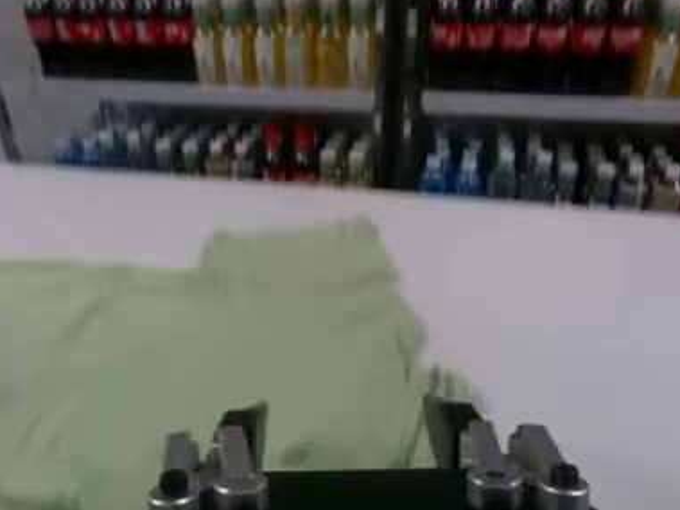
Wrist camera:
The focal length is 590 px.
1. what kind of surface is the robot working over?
A plain white tabletop
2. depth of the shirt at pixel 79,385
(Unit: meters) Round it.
about 0.43 m
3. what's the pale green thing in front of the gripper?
It's a piece of cloth, possibly a garment, spread out loosely.
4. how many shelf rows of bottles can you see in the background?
Two rows
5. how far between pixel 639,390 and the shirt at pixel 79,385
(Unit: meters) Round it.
about 0.40 m
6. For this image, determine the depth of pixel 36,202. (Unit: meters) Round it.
about 0.69 m
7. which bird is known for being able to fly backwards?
The hummingbird can fly backwards.
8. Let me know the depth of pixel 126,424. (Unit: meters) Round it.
about 0.39 m
